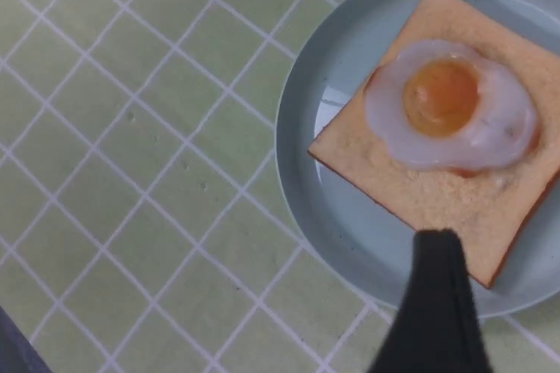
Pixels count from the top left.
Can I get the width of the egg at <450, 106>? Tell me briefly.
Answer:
Somewhere near 3.5 inches.
